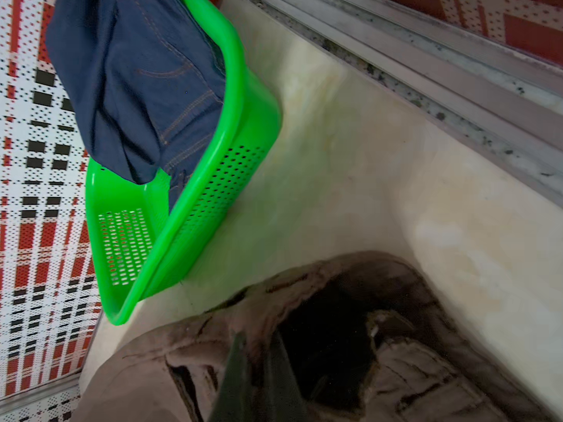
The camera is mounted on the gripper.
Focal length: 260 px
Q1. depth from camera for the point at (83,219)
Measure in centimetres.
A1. Around 51.5 centimetres.

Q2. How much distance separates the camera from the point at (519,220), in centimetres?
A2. Depth: 16.3 centimetres.

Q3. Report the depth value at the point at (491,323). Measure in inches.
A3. I'd say 6.7 inches.

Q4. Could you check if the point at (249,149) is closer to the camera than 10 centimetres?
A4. No.

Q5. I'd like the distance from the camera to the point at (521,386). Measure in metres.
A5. Around 0.161 metres.

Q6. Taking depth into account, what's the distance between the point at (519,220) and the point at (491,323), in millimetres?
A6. Approximately 59 millimetres.

